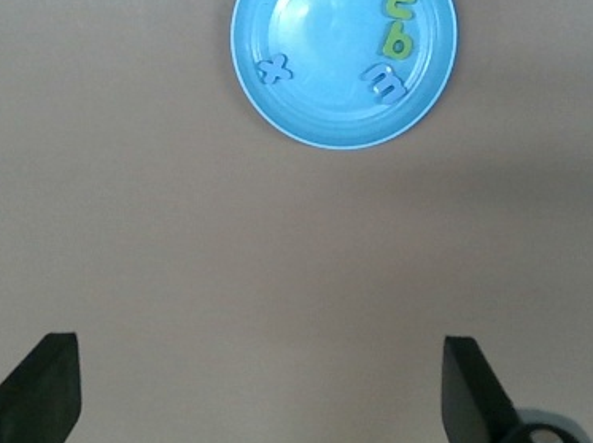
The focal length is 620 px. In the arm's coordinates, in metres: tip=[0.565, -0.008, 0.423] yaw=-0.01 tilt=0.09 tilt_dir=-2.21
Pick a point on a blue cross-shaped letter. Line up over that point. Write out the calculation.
Blue cross-shaped letter: at (274, 72)
Spot straight below the gripper: (311, 134)
Offset right in the picture ≈ -0.034 m
Offset up in the picture ≈ 0.058 m
Picture right, in the arm's axes = (cos(yaw), sin(yaw)) = (cos(-0.01), sin(-0.01)) = (1.000, -0.010)
Picture up, in the arm's axes = (-sin(yaw), cos(yaw)) = (0.010, 1.000)
Move = offset right * picture right + offset up * picture up = -0.034 * (1.000, -0.010) + 0.058 * (0.010, 1.000) = (-0.033, 0.058) m
Goal = tip + move = (0.565, -0.008) + (-0.033, 0.058) = (0.532, 0.050) m
Length of the move = sqrt((-0.033)^2 + 0.058^2) = 0.067 m
Lined up to begin with (within 0.02 m)? 0.067 >= 0.02, so no
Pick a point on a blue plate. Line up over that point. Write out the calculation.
Blue plate: at (345, 19)
Spot straight below the gripper: (311, 134)
Offset right in the picture ≈ 0.033 m
Offset up in the picture ≈ 0.103 m
Picture right, in the arm's axes = (cos(yaw), sin(yaw)) = (cos(-0.01), sin(-0.01)) = (1.000, -0.010)
Picture up, in the arm's axes = (-sin(yaw), cos(yaw)) = (0.010, 1.000)
Move = offset right * picture right + offset up * picture up = 0.033 * (1.000, -0.010) + 0.103 * (0.010, 1.000) = (0.034, 0.103) m
Goal = tip + move = (0.565, -0.008) + (0.034, 0.103) = (0.599, 0.095) m
Length of the move = sqrt(0.034^2 + 0.103^2) = 0.108 m
Lined up to begin with (within 0.02 m)? 0.108 >= 0.02, so no
